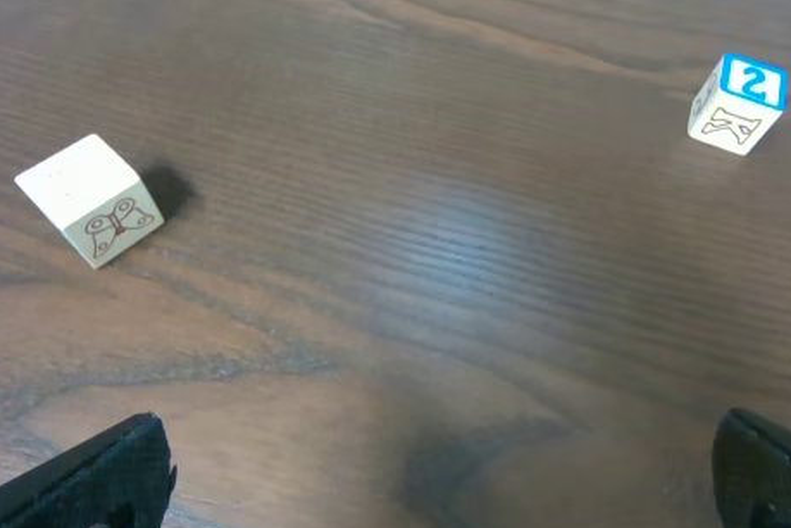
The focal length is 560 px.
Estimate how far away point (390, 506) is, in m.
0.176
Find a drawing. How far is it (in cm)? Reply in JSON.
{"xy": [105, 226], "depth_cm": 19.7}
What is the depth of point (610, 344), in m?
0.211
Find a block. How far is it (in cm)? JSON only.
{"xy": [87, 190], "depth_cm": 19.1}
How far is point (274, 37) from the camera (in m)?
0.279
